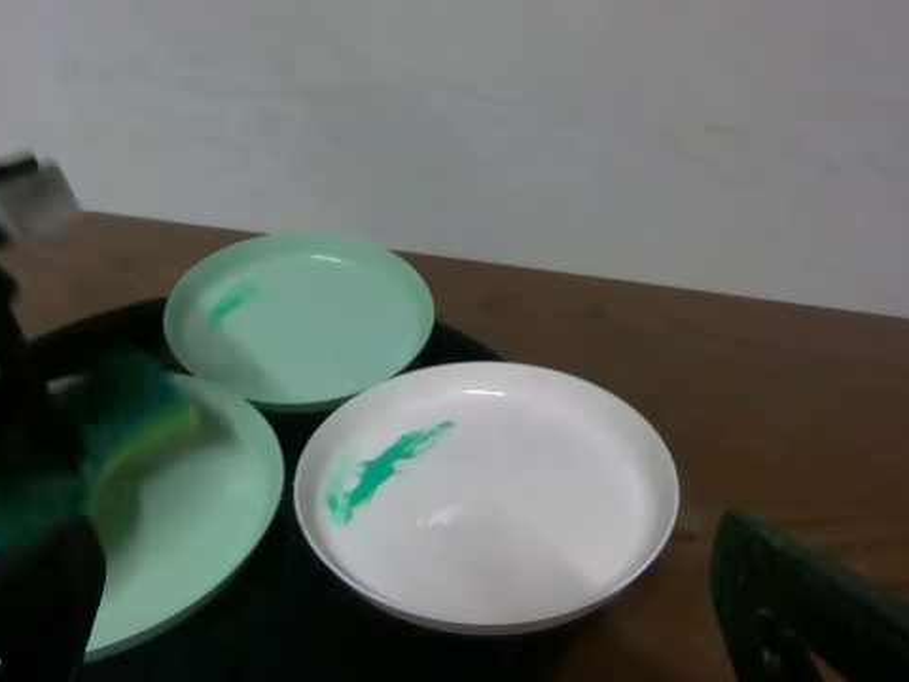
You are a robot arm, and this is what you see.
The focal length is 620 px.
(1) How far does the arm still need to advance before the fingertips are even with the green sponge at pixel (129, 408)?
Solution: 18.6cm
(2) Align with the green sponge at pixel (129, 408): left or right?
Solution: left
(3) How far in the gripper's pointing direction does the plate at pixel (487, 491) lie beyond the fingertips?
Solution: 19.2cm
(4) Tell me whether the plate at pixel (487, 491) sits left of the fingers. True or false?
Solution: false
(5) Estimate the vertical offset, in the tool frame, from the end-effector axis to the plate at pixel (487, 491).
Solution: down: 13.8cm
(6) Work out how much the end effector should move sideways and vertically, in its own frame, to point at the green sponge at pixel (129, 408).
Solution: left: 13.2cm and down: 8.5cm
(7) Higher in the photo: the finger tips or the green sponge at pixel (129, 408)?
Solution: the green sponge at pixel (129, 408)
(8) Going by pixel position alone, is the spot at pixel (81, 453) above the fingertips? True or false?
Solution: true
